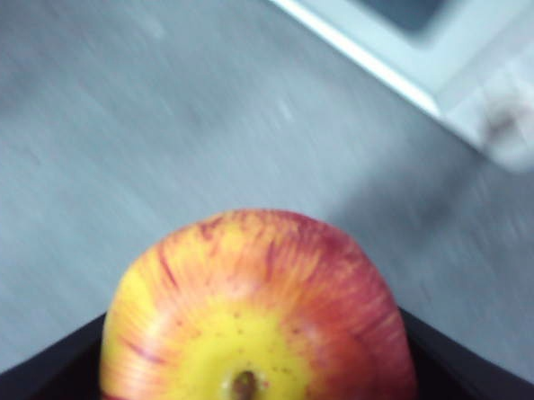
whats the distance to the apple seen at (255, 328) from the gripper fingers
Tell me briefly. From the fingertips, the distance to the apple seen at (255, 328) comes to 0.056 meters.
